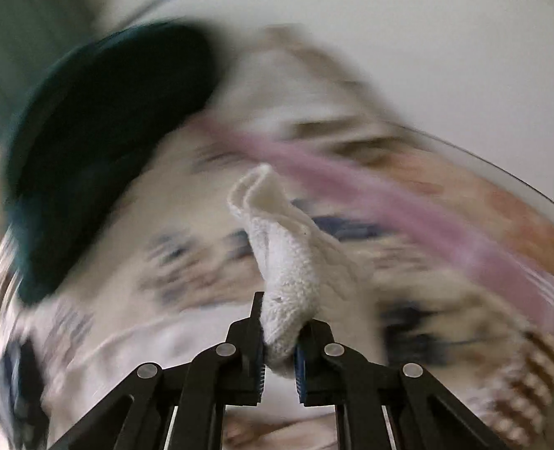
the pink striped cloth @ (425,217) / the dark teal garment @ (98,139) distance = 53.9 centimeters.
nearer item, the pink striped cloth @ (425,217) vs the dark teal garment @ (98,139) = The pink striped cloth.
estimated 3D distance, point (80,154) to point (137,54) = 22.9 centimeters.
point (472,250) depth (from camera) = 18.5 centimeters.
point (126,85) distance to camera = 38.0 centimeters.
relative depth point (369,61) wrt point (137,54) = -6.1 centimeters.
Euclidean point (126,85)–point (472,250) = 60.2 centimeters.
